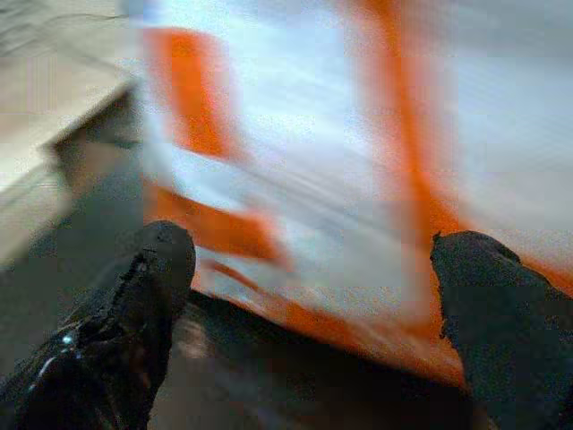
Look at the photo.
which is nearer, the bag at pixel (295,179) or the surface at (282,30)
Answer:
The surface at (282,30) is closer to the camera.
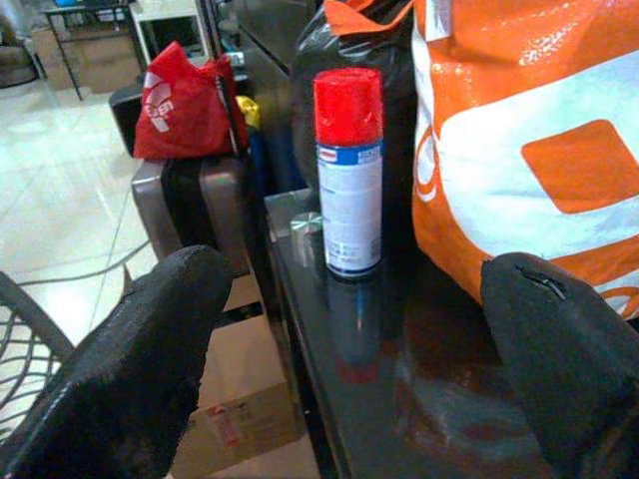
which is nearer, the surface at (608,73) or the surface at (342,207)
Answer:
The surface at (608,73) is closer to the camera.
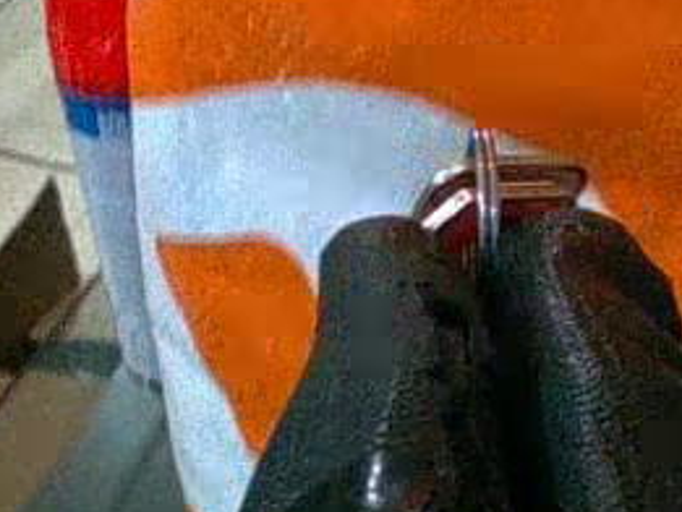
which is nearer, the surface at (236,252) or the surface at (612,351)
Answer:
The surface at (612,351) is closer to the camera.
